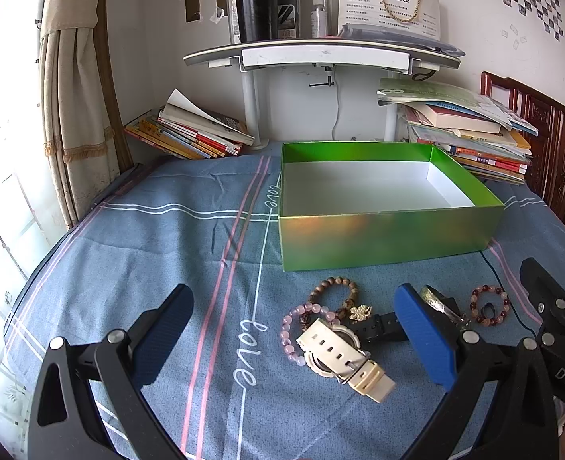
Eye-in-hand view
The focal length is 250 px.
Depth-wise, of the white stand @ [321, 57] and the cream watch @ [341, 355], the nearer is the cream watch.
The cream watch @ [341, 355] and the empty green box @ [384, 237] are 137 mm apart.
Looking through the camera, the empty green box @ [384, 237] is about 230 mm away.
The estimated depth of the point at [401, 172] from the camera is 392 mm.
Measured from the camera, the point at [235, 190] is 408 mm away.
